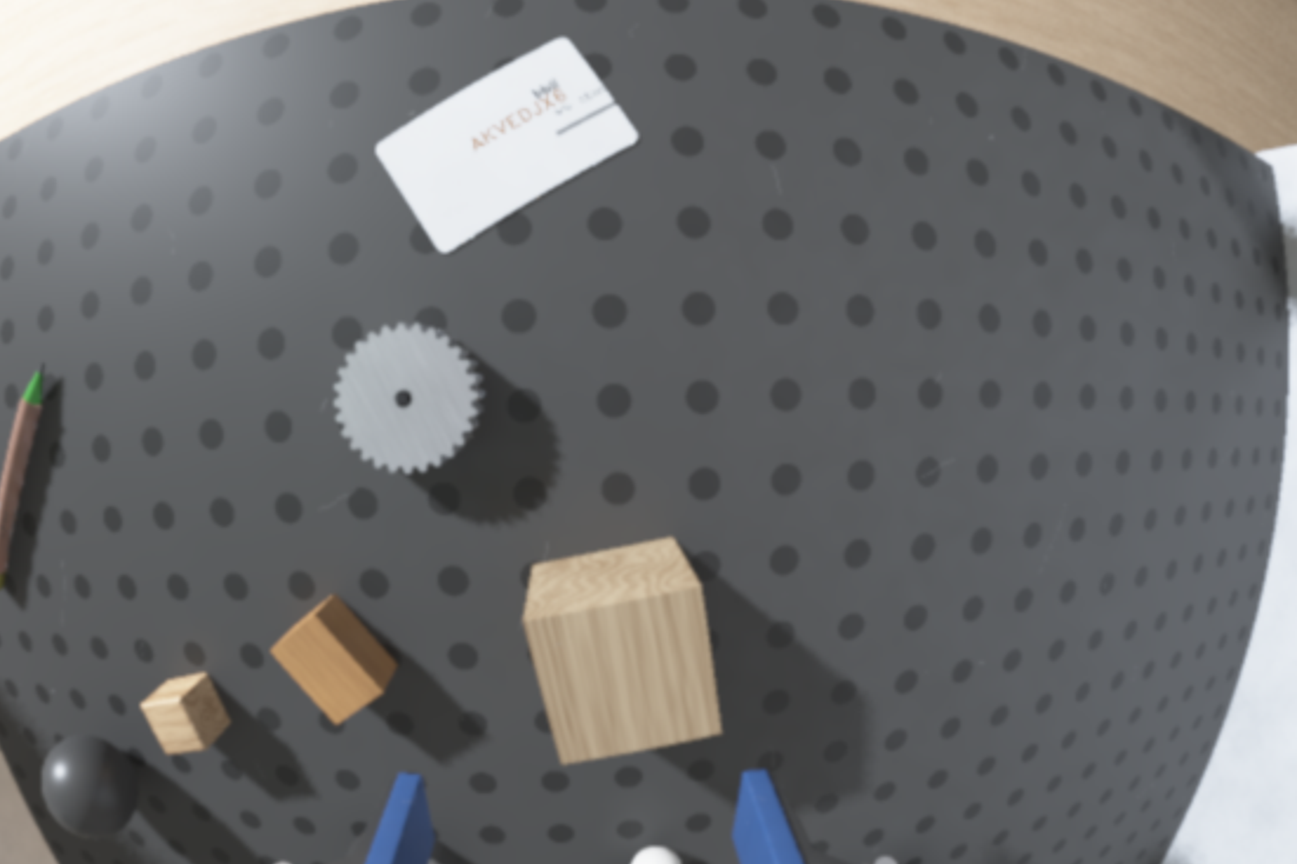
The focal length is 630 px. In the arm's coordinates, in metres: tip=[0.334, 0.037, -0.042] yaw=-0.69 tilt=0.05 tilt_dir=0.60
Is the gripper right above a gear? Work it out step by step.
Gear: at (429, 384)
Going straight down, the gripper lands at: (579, 697)
Offset right in the image ≈ -0.050 m
Offset up in the image ≈ 0.097 m
Image right, in the arm's axes = (cos(yaw), sin(yaw)) = (cos(-0.69), sin(-0.69)) = (0.771, -0.637)
Image up, in the arm's axes = (-sin(yaw), cos(yaw)) = (0.637, 0.771)
Move = offset right × image right + offset up × image up = -0.050 × (0.771, -0.637) + 0.097 × (0.637, 0.771) = (0.023, 0.107) m
Goal = tip + move = (0.334, 0.037) + (0.023, 0.107) = (0.357, 0.144) m
Length of the move = √(0.023² + 0.107²) = 0.109 m
Lined up (within 0.02 m)? 0.109 ≥ 0.02, so no
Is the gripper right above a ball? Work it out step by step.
Ball: at (90, 787)
Going straight down, the gripper lands at: (579, 697)
Offset right in the image ≈ -0.242 m
Offset up in the image ≈ -0.079 m
Image right, in the arm's axes = (cos(yaw), sin(yaw)) = (cos(-0.69), sin(-0.69)) = (0.771, -0.637)
Image up, in the arm's axes = (-sin(yaw), cos(yaw)) = (0.637, 0.771)
Move = offset right × image right + offset up × image up = -0.242 × (0.771, -0.637) + (-0.079) × (0.637, 0.771) = (-0.237, 0.093) m
Goal = tip + move = (0.334, 0.037) + (-0.237, 0.093) = (0.097, 0.130) m
Length of the move = √((-0.237)² + 0.093²) = 0.255 m
Lined up (within 0.02 m)? 0.255 ≥ 0.02, so no
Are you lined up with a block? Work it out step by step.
Block: at (335, 660)
Going straight down, the gripper lands at: (579, 697)
Offset right in the image ≈ -0.094 m
Offset up in the image ≈ -0.005 m, ignoring height (the point only appears above the landing spot because of the viewpoint)
Image right, in the arm's axes = (cos(yaw), sin(yaw)) = (cos(-0.69), sin(-0.69)) = (0.771, -0.637)
Image up, in the arm's axes = (-sin(yaw), cos(yaw)) = (0.637, 0.771)
Move = offset right × image right + offset up × image up = -0.094 × (0.771, -0.637) + (-0.005) × (0.637, 0.771) = (-0.076, 0.056) m
Goal = tip + move = (0.334, 0.037) + (-0.076, 0.056) = (0.258, 0.093) m
Length of the move = √((-0.076)² + 0.056²) = 0.094 m
Lined up (within 0.02 m)? 0.094 ≥ 0.02, so no
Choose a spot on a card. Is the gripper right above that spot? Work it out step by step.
Card: at (504, 142)
Going straight down, the gripper lands at: (579, 697)
Offset right in the image ≈ -0.026 m
Offset up in the image ≈ 0.189 m
Image right, in the arm's axes = (cos(yaw), sin(yaw)) = (cos(-0.69), sin(-0.69)) = (0.771, -0.637)
Image up, in the arm's axes = (-sin(yaw), cos(yaw)) = (0.637, 0.771)
Move = offset right × image right + offset up × image up = -0.026 × (0.771, -0.637) + 0.189 × (0.637, 0.771) = (0.100, 0.162) m
Goal = tip + move = (0.334, 0.037) + (0.100, 0.162) = (0.434, 0.199) m
Length of the move = √(0.100² + 0.162²) = 0.190 m
Lined up (within 0.02 m)? 0.190 ≥ 0.02, so no
